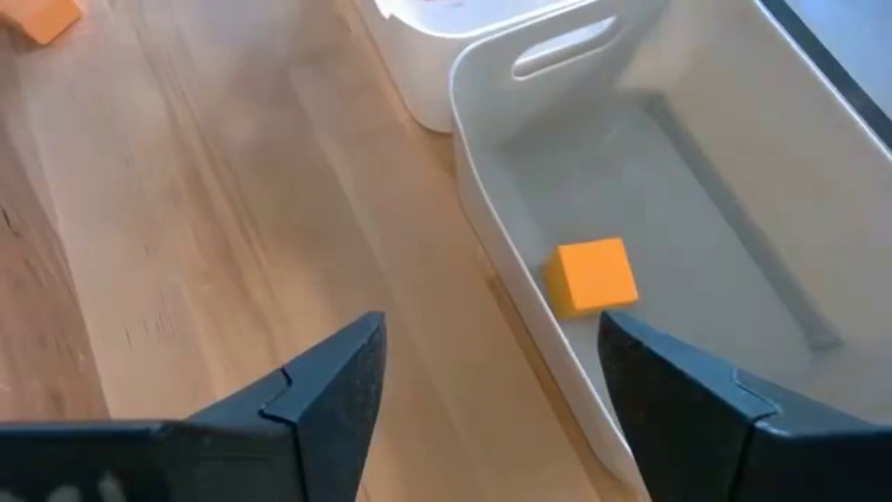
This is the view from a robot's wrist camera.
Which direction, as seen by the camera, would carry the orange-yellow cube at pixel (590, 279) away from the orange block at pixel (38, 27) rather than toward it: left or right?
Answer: Right.
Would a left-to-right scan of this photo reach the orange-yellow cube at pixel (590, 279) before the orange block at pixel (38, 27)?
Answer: No.
